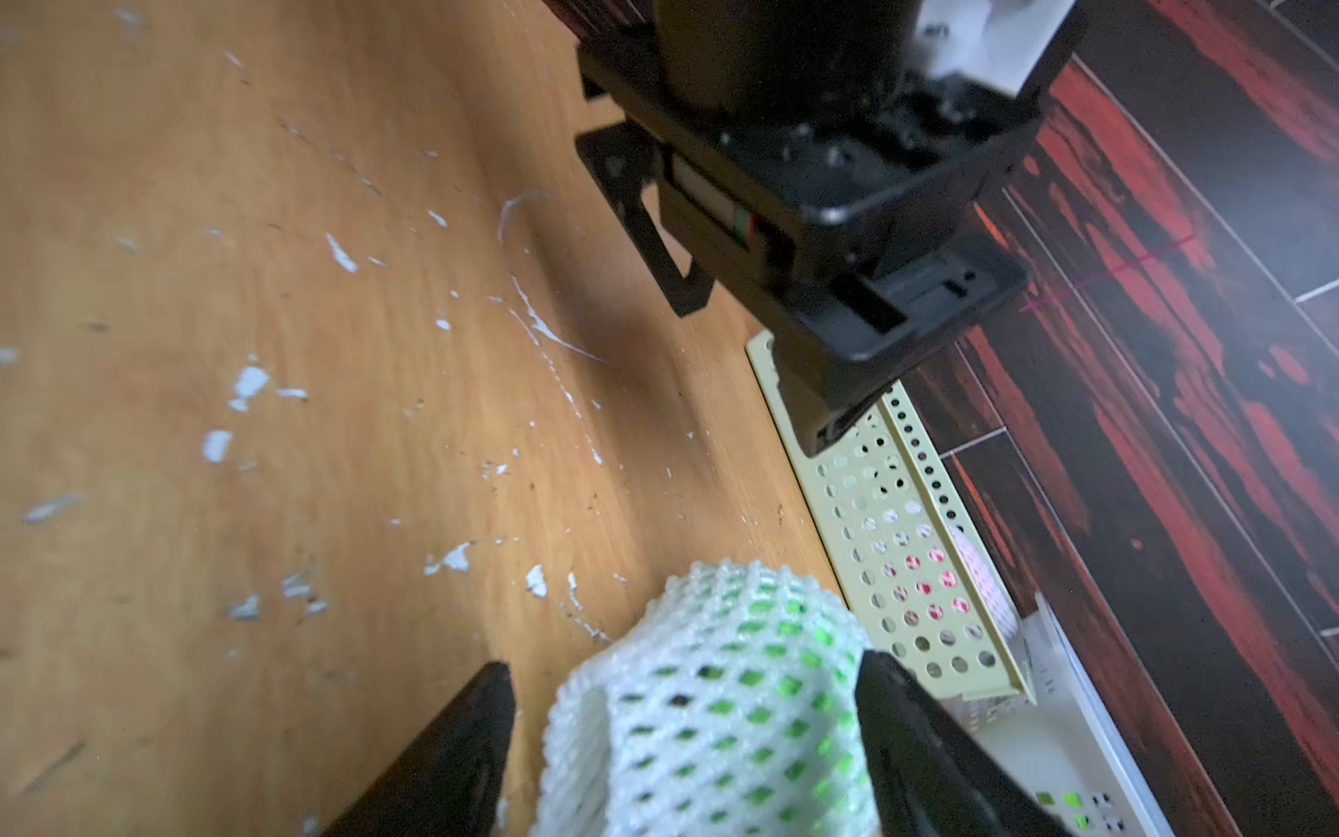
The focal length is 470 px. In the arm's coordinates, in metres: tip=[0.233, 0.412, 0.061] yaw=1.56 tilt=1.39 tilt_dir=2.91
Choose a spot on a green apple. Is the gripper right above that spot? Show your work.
Green apple: pixel (754, 718)
Spot straight below the gripper: (639, 694)
Gap right in the image: about 0.019 m
Gap up in the image: about -0.003 m
Image right, in the arm's axes = (cos(yaw), sin(yaw)) = (cos(1.56), sin(1.56)) = (0.011, 1.000)
Image up, in the arm's axes = (-sin(yaw), cos(yaw)) = (-1.000, 0.011)
Move = gap right * image right + gap up * image up = 0.019 * (0.011, 1.000) + (-0.003) * (-1.000, 0.011) = (0.003, 0.019) m
Goal = tip + move = (0.233, 0.412) + (0.003, 0.019) = (0.236, 0.431) m
Length of the move = sqrt(0.003^2 + 0.019^2) = 0.019 m
Lined up (within 0.02 m)? 0.019 < 0.02, so yes
